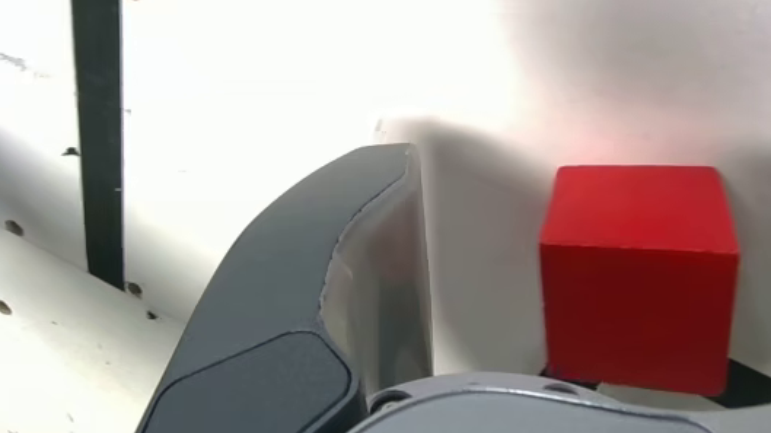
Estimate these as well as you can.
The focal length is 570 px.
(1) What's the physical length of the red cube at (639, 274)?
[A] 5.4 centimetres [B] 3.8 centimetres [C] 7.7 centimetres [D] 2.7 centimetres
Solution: A
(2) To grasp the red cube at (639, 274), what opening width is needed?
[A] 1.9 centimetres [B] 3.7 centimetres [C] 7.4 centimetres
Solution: B
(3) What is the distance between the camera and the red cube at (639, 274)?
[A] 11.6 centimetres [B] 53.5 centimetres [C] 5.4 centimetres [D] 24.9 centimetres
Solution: A
